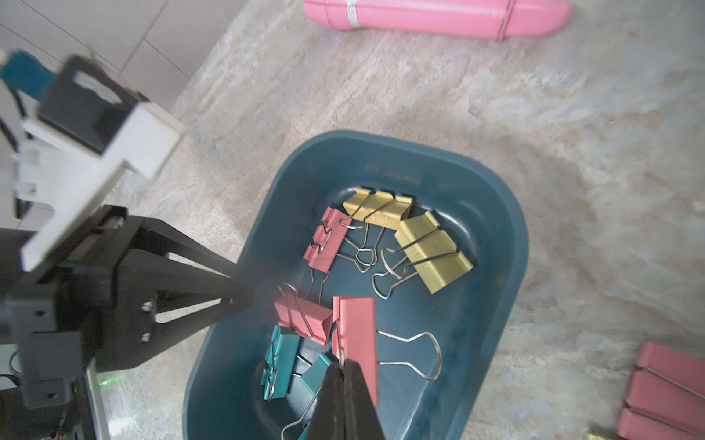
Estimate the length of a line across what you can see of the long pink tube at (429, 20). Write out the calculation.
True size ≈ 22.5 cm
Opposite edges: (311, 20), (568, 20)
Apparent size = 568 − 311 = 257 px
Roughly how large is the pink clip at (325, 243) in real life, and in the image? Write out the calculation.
True size ≈ 5.0 cm
Opposite edges: (314, 268), (340, 211)
Apparent size = √((340 − 314)² + (268 − 211)²) = 63 px
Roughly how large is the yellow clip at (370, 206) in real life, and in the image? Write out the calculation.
True size ≈ 5.3 cm
Opposite edges: (345, 201), (408, 214)
Apparent size = √((408 − 345)² + (214 − 201)²) = 64 px
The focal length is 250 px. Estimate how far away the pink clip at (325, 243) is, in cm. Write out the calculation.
Depth = focal length × true size ÷ apparent size = 250 × 5.0 ÷ 63 = 19.8 cm
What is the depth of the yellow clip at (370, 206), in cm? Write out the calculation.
Depth = focal length × true size ÷ apparent size = 250 × 5.3 ÷ 64 = 20.7 cm
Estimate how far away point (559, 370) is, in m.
0.151
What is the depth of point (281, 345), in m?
0.205
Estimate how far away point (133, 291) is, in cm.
13.0
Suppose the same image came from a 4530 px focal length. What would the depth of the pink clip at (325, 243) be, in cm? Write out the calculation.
Depth = focal length × true size ÷ apparent size = 4530 × 5.0 ÷ 63 = 359.5 cm
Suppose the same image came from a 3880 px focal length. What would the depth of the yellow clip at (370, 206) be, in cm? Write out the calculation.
Depth = focal length × true size ÷ apparent size = 3880 × 5.3 ÷ 64 = 321.3 cm
